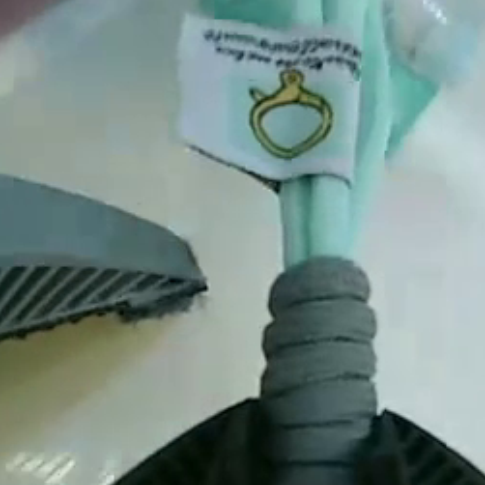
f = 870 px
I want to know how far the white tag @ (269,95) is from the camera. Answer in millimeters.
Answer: approximately 140 mm
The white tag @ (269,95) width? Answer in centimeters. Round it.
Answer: approximately 3 cm
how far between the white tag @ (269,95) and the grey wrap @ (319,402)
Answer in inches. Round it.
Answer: approximately 2 in
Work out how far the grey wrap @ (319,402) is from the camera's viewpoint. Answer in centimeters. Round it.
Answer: approximately 13 cm
